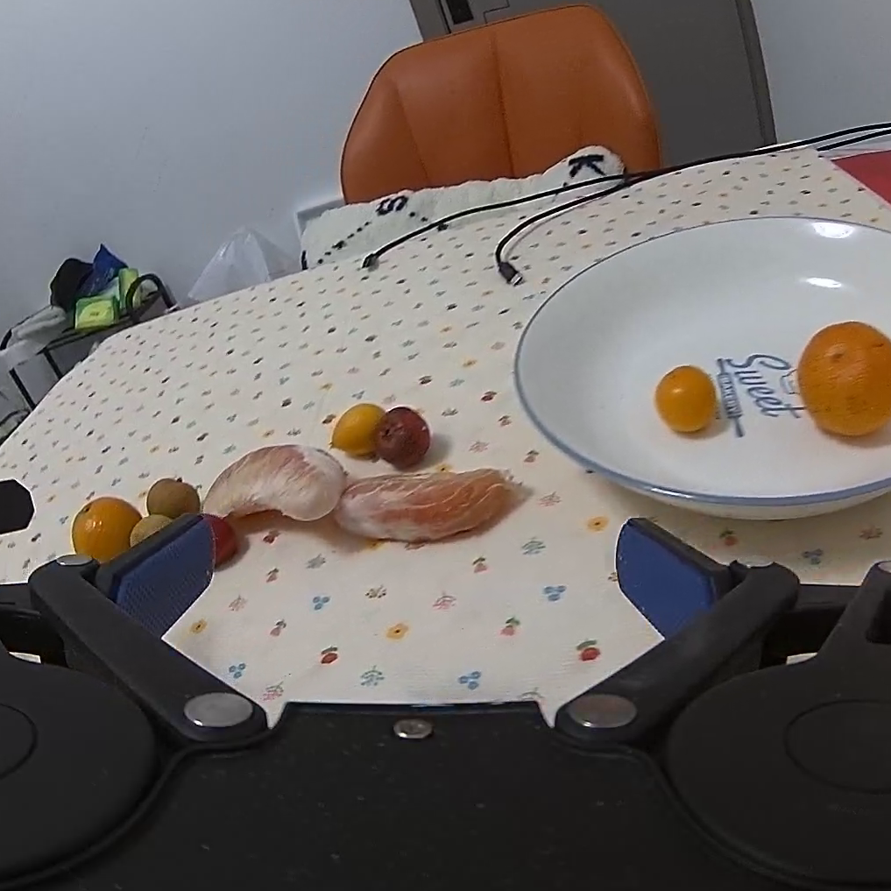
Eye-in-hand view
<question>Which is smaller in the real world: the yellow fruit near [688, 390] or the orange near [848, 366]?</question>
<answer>The yellow fruit</answer>
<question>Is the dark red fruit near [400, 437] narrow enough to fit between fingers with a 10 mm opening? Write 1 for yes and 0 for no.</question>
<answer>0</answer>
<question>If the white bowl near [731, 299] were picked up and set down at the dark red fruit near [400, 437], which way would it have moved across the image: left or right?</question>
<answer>Left</answer>
